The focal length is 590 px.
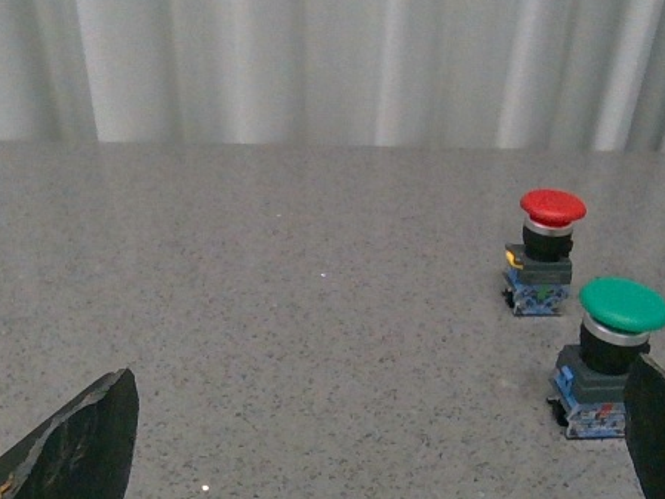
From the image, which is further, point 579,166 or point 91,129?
point 91,129

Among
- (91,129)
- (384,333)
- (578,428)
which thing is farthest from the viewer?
(91,129)

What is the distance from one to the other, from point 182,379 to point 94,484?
0.250 m

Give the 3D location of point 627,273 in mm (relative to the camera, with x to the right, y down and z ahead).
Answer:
(217, 18, 439)

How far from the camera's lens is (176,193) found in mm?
556

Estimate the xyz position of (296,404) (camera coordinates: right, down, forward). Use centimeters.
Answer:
(-1.9, 8.1, 30.8)

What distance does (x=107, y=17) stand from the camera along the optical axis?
61.7 centimetres

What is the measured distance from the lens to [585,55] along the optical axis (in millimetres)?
659

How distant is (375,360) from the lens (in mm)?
342

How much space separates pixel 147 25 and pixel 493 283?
0.464 meters

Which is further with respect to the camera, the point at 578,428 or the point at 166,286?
the point at 166,286

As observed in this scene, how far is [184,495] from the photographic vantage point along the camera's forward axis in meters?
0.256

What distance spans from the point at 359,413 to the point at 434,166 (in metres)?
0.389

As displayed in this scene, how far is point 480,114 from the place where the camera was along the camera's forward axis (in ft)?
2.228

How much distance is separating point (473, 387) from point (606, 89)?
48.2 cm

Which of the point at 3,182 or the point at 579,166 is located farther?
the point at 579,166

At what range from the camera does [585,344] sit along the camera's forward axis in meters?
0.280

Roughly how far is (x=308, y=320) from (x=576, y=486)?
178mm

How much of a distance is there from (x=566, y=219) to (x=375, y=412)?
16.0cm

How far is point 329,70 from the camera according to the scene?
2.162 feet

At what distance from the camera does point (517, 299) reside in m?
0.381

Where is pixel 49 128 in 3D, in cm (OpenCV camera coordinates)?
(-34.1, -14.6, 70.3)

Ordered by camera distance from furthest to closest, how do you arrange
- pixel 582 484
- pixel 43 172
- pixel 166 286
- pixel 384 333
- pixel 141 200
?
1. pixel 43 172
2. pixel 141 200
3. pixel 166 286
4. pixel 384 333
5. pixel 582 484
